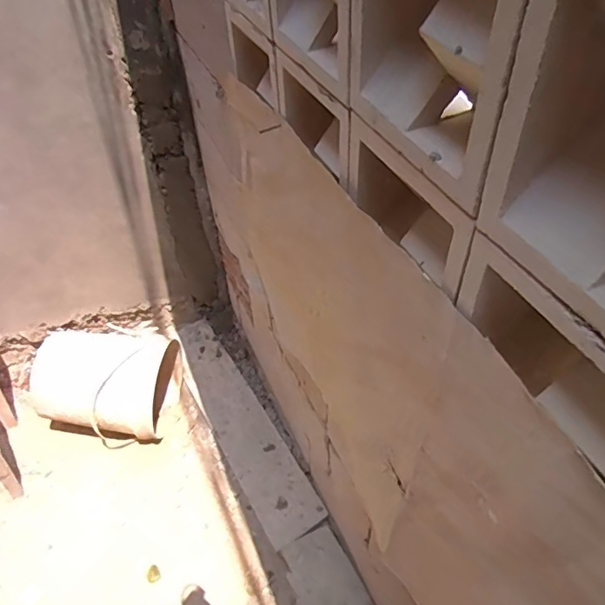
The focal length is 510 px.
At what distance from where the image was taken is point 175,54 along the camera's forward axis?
121.3 centimetres

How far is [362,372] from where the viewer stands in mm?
730

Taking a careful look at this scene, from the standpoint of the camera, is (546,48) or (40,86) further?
(40,86)

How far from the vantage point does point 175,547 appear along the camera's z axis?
1346mm

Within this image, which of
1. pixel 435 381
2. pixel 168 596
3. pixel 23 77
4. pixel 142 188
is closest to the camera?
pixel 435 381

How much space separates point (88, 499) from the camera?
1.447 metres

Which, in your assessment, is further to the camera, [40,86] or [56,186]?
[56,186]

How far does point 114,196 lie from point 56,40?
430 millimetres

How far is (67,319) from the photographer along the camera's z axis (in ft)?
5.525

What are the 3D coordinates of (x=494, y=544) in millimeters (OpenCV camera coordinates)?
(196, 247, 522)

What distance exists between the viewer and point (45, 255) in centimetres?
146.5

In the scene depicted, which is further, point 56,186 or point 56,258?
point 56,258

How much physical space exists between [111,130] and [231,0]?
69.1 cm

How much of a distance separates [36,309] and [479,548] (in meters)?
1.496

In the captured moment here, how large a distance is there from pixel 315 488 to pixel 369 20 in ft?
4.060

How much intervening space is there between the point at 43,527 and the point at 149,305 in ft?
2.332

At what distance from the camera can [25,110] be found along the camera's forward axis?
117.3 centimetres

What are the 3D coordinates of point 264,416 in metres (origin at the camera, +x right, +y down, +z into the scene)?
(-0.116, 0.352, 1.573)

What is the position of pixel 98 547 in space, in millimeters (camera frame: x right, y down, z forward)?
(-542, 651, 1360)

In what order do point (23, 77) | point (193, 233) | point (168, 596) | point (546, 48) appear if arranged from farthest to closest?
point (193, 233) → point (168, 596) → point (23, 77) → point (546, 48)

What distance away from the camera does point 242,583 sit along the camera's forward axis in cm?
128.7

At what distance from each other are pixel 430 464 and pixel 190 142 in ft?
3.640

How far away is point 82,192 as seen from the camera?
54.48 inches
